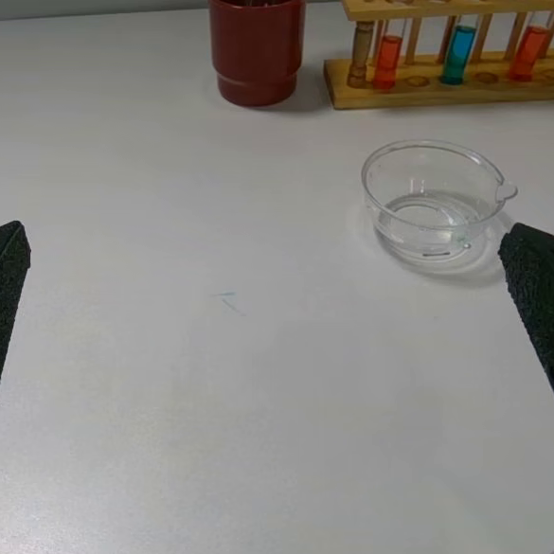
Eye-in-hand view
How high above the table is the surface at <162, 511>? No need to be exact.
It's 0 cm up.
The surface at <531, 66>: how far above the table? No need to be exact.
It's 2 cm up.
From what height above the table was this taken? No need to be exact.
The camera is at 29 cm.
